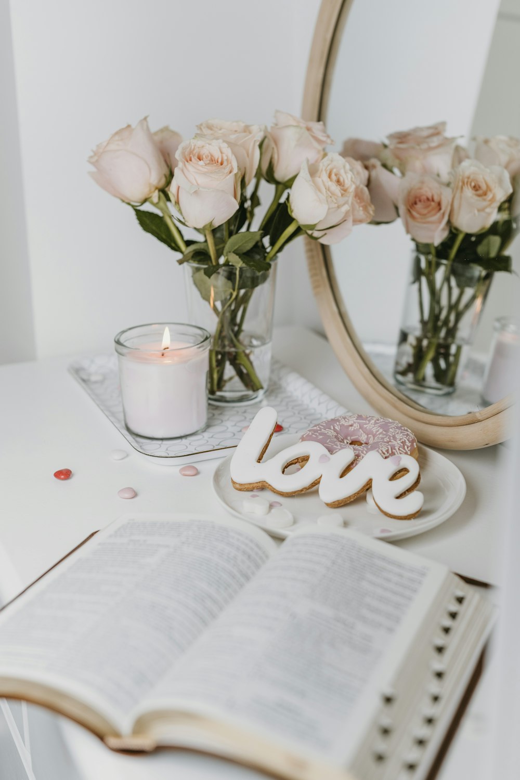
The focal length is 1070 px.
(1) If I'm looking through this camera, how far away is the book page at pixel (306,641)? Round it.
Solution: ~65 centimetres
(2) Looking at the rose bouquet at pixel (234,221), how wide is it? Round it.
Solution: ~24 centimetres
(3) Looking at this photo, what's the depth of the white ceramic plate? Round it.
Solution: ~83 centimetres
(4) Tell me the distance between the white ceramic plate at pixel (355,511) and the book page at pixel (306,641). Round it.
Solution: ~20 centimetres
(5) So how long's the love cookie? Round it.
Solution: ~15 centimetres
